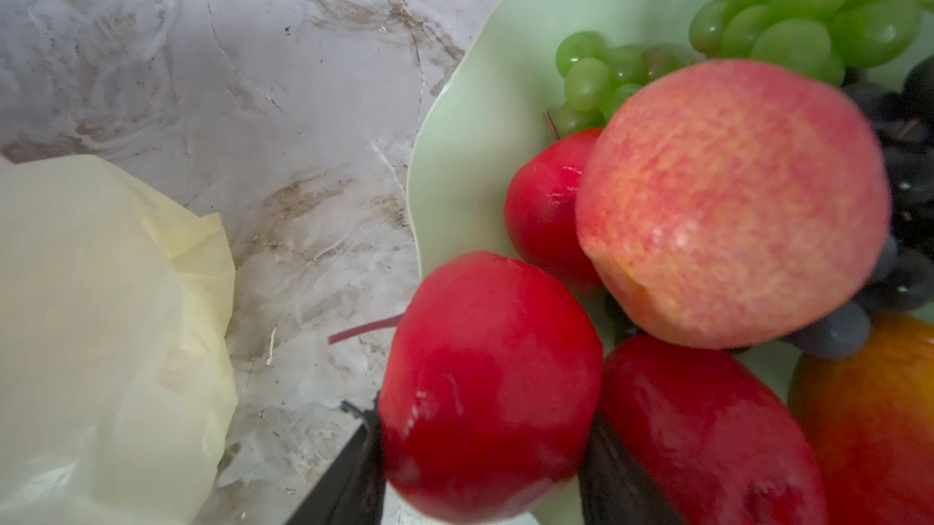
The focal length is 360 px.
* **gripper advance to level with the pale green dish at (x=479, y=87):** 0.083 m.
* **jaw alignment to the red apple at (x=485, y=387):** Left by 0.000 m, then up by 0.026 m.
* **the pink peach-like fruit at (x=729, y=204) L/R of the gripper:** Right.
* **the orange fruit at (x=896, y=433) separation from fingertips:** 0.097 m.
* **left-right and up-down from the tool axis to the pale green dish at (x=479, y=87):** Left by 0.003 m, then up by 0.069 m.
